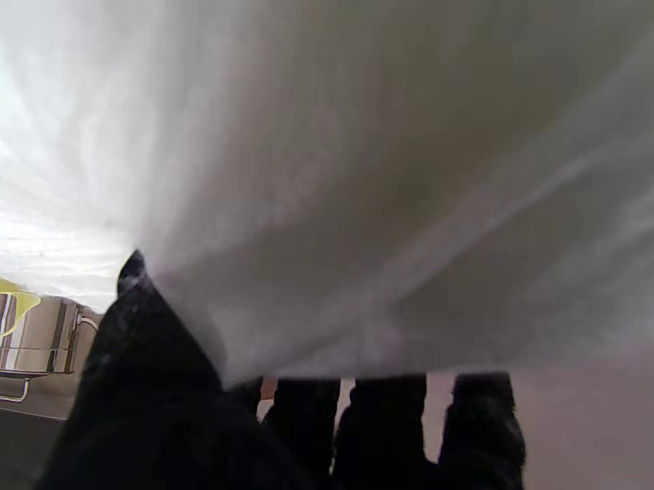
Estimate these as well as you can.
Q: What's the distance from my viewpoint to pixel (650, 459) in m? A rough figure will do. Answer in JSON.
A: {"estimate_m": 0.34}
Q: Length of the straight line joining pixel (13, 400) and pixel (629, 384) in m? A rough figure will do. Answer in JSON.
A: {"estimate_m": 0.76}
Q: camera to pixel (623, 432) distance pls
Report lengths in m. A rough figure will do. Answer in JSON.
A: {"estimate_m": 0.35}
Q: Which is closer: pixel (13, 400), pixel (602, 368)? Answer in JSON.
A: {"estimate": "pixel (602, 368)"}
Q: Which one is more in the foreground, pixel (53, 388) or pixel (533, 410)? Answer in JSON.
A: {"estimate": "pixel (533, 410)"}
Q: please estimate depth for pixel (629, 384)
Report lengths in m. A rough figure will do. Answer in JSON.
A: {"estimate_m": 0.36}
